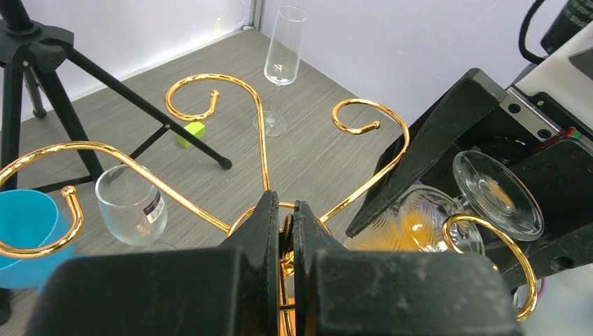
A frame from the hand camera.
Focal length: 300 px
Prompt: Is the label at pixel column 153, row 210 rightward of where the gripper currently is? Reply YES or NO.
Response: NO

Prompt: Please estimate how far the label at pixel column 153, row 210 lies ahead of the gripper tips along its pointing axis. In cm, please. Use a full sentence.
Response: Along the tool axis, the label at pixel column 153, row 210 sits beyond the tool tip by 6.9 cm.

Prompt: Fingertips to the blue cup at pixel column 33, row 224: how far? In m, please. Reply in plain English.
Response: Straight-line range from the fingertips to the blue cup at pixel column 33, row 224: 0.335 m.

